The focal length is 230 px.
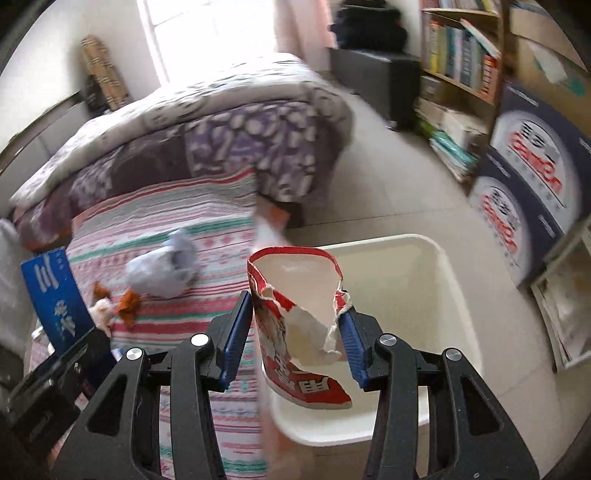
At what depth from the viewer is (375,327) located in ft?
0.276

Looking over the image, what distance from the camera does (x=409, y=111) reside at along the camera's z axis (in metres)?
0.864

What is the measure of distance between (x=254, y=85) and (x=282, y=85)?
64 millimetres

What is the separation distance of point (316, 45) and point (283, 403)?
253.4 centimetres

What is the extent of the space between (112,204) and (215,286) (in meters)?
0.437

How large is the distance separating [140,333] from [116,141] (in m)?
0.570

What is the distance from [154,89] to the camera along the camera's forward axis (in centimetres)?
177.3

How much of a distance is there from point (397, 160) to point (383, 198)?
10.24 inches

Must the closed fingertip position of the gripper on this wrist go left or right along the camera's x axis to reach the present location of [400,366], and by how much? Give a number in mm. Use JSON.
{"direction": "right", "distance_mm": 32}

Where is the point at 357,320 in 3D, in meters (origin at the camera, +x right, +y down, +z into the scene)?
(0.025, 0.032, 0.087)

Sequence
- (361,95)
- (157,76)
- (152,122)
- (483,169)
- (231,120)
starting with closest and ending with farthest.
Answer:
(231,120)
(152,122)
(483,169)
(361,95)
(157,76)

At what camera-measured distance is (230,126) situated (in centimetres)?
40.8

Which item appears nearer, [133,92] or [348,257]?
[348,257]

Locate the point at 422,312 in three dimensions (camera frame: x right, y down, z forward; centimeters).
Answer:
(19.4, 10.8, 29.7)

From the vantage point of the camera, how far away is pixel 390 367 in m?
0.061

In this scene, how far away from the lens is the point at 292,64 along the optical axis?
0.615 meters

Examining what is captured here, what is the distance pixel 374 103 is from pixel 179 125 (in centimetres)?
106.6

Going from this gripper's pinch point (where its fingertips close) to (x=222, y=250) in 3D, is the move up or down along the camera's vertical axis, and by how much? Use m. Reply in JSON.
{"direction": "up", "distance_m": 0.024}

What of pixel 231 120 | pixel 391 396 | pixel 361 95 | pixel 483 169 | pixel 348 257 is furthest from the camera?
pixel 361 95

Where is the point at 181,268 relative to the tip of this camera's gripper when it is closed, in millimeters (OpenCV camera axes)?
(-132, -4, 110)

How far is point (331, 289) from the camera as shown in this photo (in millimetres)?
108

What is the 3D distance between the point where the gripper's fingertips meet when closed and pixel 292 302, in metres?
0.042

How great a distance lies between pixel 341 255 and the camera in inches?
11.09

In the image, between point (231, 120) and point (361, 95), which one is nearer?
point (231, 120)

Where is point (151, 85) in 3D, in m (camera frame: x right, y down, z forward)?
(-1.627, -1.757, 1.730)

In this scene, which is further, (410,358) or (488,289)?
(488,289)

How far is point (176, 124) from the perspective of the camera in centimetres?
44.4
